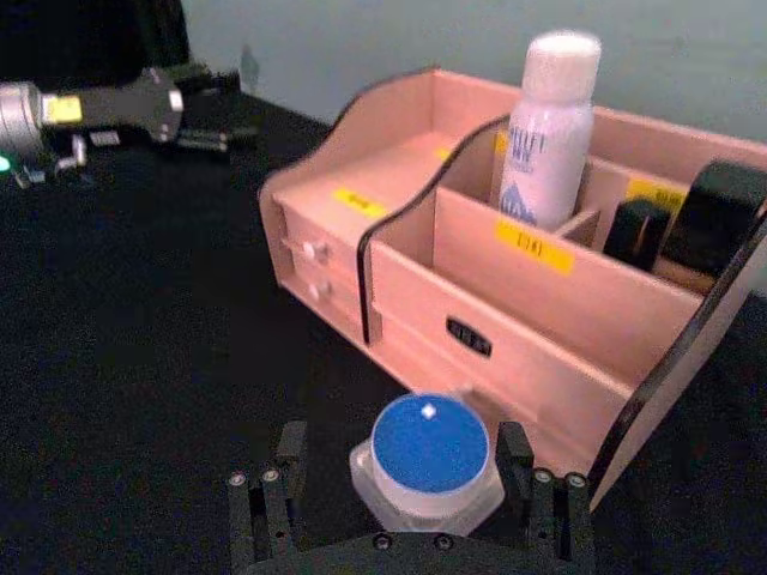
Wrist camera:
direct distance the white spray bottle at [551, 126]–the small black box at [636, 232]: 7 cm
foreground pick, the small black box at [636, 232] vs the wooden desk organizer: the small black box
